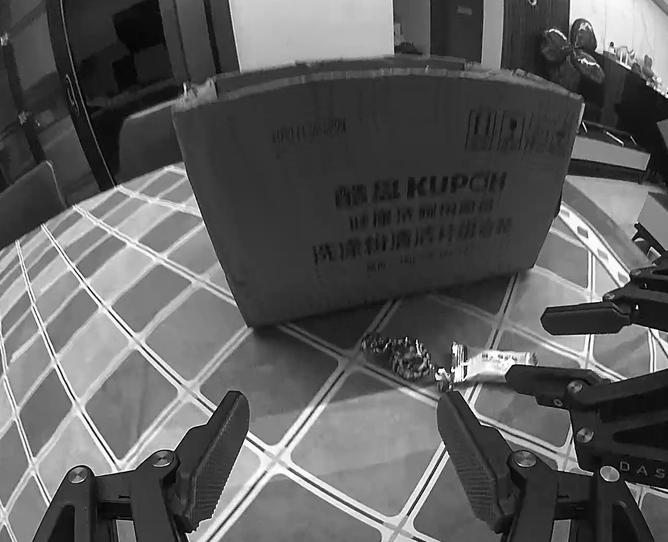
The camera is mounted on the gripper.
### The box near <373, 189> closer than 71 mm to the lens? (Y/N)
N.

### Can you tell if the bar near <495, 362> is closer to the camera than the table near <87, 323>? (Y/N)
Y.

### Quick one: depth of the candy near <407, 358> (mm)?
170 mm.

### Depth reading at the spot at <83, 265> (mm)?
310 mm.

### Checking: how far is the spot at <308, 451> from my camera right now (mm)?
150 mm.

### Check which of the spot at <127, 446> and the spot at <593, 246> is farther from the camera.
The spot at <593, 246>.

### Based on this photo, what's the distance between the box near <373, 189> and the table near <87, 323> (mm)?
280 mm.

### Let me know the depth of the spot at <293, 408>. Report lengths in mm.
169 mm.

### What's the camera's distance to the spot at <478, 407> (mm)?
158 mm.

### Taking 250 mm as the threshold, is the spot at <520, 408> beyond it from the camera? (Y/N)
N.

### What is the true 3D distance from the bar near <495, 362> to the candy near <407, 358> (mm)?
56 mm.

